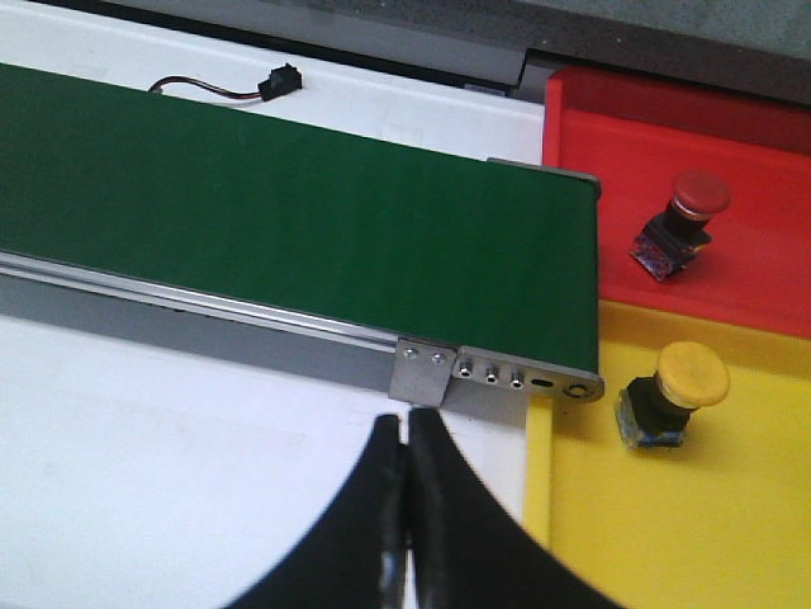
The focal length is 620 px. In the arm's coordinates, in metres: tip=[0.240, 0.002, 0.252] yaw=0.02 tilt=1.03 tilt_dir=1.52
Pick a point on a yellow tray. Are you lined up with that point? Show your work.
Yellow tray: at (697, 525)
Spot straight below the gripper: below the image
Gap right in the image ≈ 0.185 m
Gap up in the image ≈ 0.067 m
Image right, in the arm's axes = (cos(yaw), sin(yaw)) = (cos(0.02), sin(0.02)) = (1.000, 0.020)
Image up, in the arm's axes = (-sin(yaw), cos(yaw)) = (-0.020, 1.000)
Move = gap right × image right + gap up × image up = 0.185 × (1.000, 0.020) + 0.067 × (-0.020, 1.000) = (0.184, 0.071) m
Goal = tip + move = (0.240, 0.002) + (0.184, 0.071) = (0.424, 0.073) m
Distance to move = √(0.184² + 0.071²) = 0.197 m
Lined up (within 0.02 m)? 0.197 ≥ 0.02, so no
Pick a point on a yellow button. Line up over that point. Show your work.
Yellow button: at (693, 377)
Spot straight below the gripper: below the image
Gap right in the image ≈ 0.164 m
Gap up in the image ≈ 0.120 m
Image right, in the arm's axes = (cos(yaw), sin(yaw)) = (cos(0.02), sin(0.02)) = (1.000, 0.020)
Image up, in the arm's axes = (-sin(yaw), cos(yaw)) = (-0.020, 1.000)
Move = gap right × image right + gap up × image up = 0.164 × (1.000, 0.020) + 0.120 × (-0.020, 1.000) = (0.162, 0.123) m
Goal = tip + move = (0.240, 0.002) + (0.162, 0.123) = (0.402, 0.125) m
Distance to move = √(0.162² + 0.123²) = 0.203 m
Lined up already (within 0.02 m)? 0.203 ≥ 0.02, so no
